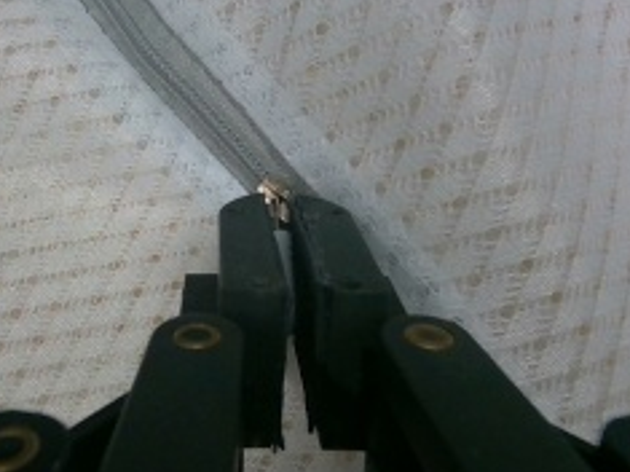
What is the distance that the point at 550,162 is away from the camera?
0.380ft

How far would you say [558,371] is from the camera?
114 millimetres

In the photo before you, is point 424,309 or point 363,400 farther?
point 424,309

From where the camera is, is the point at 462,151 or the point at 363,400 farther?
the point at 462,151

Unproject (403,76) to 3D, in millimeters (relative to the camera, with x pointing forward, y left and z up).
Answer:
(113, -16, 30)

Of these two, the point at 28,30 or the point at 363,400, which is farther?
the point at 28,30

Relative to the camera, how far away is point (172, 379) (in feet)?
0.195

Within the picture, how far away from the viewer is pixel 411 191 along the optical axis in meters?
0.115

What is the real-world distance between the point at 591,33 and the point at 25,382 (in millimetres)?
128

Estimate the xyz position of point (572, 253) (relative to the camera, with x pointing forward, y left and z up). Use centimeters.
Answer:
(11.6, -4.7, -0.3)

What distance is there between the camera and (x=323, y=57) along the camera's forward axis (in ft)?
0.371

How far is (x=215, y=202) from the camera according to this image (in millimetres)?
98

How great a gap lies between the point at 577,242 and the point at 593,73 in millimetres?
32

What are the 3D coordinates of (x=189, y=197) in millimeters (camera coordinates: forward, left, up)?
(99, 22, 7)

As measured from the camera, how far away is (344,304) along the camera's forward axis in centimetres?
7.2

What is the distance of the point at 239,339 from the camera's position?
66 mm

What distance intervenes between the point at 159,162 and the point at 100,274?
2.5 cm

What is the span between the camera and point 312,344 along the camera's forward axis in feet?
0.249

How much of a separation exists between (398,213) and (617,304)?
0.043 metres
